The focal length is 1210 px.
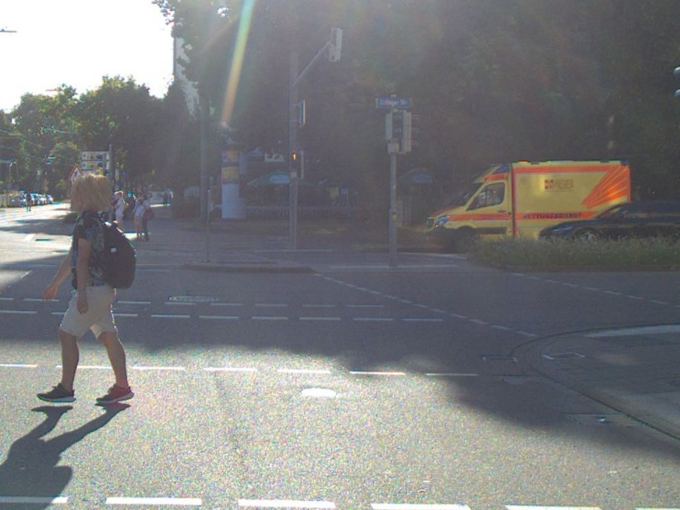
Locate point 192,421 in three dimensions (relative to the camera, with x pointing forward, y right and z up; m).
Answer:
(8.73, -1.06, -1.14)

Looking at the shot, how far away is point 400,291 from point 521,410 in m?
10.8

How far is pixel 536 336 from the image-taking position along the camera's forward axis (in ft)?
49.2

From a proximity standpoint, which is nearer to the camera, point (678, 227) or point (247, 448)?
point (247, 448)

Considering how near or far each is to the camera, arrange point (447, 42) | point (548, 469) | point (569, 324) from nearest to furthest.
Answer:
point (548, 469) → point (569, 324) → point (447, 42)

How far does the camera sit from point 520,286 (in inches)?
856

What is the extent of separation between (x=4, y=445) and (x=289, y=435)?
195cm

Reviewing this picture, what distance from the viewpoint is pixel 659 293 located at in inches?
817

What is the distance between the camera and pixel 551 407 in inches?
395

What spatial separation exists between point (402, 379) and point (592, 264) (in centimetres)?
1461

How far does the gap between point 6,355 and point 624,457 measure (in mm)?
6398

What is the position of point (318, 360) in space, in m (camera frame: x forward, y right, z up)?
(12.28, -0.23, -1.01)

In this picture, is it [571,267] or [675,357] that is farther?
[571,267]

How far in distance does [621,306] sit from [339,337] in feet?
20.2

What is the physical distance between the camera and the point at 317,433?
8532 millimetres

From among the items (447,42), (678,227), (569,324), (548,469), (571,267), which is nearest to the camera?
(548,469)

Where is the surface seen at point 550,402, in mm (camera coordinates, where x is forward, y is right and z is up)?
(10285, 1707, -1152)

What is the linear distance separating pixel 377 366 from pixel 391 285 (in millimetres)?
9878

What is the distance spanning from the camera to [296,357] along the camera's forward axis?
494 inches

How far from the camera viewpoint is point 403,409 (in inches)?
379

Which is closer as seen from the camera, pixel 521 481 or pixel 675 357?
pixel 521 481

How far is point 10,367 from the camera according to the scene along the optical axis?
1107cm

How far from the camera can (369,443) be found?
8.25 meters
